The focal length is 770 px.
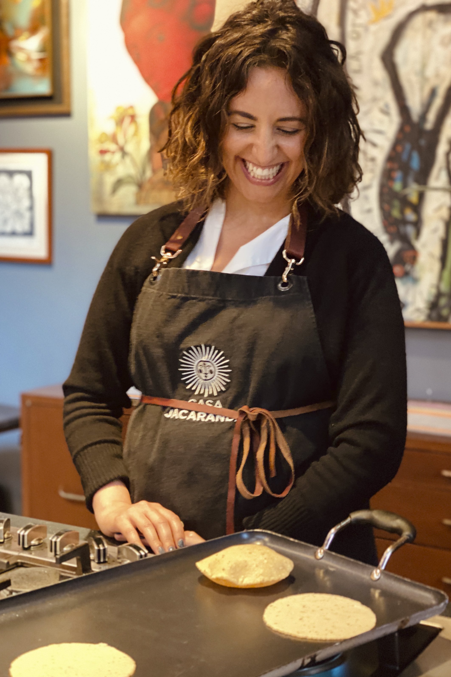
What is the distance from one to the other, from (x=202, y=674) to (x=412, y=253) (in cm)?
212

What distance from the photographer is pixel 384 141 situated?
8.82ft

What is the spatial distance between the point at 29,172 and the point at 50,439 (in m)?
1.18

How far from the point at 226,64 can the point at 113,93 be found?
6.27 feet

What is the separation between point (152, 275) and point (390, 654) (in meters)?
0.78

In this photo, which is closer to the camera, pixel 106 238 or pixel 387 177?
pixel 387 177

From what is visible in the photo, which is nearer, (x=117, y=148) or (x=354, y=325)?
(x=354, y=325)

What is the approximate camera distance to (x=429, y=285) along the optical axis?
268cm

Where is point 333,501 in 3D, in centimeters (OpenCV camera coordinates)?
(17, 26, 122)

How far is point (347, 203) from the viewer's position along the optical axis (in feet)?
6.87

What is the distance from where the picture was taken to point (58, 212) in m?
3.30

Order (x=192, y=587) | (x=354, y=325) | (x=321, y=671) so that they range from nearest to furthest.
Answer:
1. (x=321, y=671)
2. (x=192, y=587)
3. (x=354, y=325)

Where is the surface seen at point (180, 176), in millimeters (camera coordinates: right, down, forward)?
(-86, -309, 1460)

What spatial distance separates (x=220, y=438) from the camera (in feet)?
4.19

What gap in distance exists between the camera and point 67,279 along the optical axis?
3.30 metres

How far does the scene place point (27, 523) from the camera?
125 cm

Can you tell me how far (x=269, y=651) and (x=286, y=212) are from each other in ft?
2.67

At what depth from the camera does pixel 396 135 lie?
267 centimetres

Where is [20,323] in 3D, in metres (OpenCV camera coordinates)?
(-0.92, -0.07, 3.41)

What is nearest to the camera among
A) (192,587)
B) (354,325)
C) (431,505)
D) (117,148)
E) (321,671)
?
(321,671)

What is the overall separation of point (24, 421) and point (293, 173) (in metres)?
1.93

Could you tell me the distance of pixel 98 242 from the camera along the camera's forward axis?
3227 millimetres

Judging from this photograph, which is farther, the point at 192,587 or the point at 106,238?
the point at 106,238
